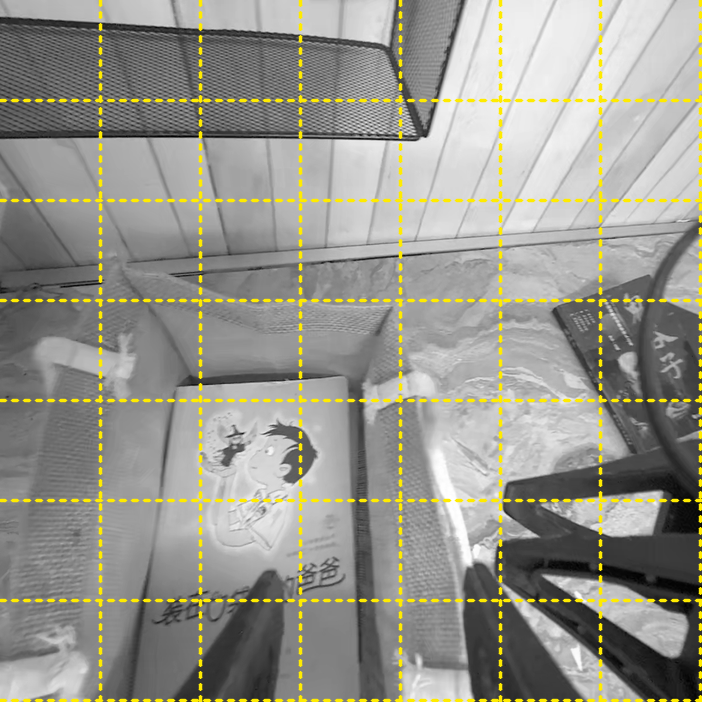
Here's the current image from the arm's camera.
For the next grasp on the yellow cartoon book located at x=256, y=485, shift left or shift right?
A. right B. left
B. left

